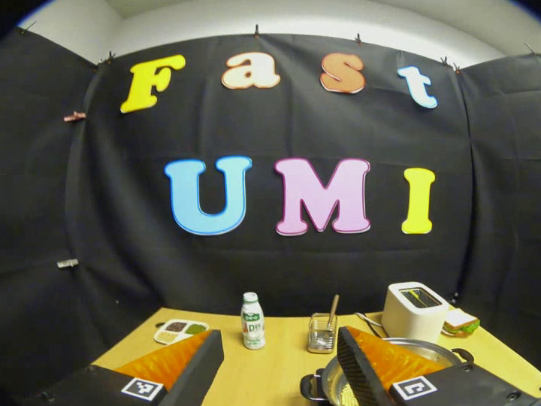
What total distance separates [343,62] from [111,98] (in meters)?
1.072

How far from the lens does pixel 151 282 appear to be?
0.817 metres

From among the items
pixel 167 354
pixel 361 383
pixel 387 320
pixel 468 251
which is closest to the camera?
pixel 361 383

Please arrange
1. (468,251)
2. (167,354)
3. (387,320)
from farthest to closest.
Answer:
(468,251), (387,320), (167,354)

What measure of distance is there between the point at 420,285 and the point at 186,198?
86.5 cm

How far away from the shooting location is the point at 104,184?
2.723 feet

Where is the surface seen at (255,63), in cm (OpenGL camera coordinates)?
(-6.9, 66.7, -85.1)

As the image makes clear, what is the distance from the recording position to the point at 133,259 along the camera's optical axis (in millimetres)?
816

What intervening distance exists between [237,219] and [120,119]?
75.1 cm

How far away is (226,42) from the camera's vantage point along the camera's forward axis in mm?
868

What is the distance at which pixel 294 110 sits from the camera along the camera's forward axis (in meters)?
0.837

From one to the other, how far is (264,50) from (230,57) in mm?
152

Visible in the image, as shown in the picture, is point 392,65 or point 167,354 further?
point 392,65

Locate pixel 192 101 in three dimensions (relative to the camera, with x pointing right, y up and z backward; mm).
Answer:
(-312, 468, -853)

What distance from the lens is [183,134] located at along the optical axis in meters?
0.851

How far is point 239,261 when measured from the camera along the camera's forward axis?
0.830 m

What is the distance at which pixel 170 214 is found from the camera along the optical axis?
0.851 m

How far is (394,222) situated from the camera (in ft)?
2.573

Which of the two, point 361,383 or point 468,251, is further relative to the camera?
point 468,251

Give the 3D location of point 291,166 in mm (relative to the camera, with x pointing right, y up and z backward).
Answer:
(74, 146, -830)

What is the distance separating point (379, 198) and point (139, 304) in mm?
1062

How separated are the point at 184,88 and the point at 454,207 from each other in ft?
4.059
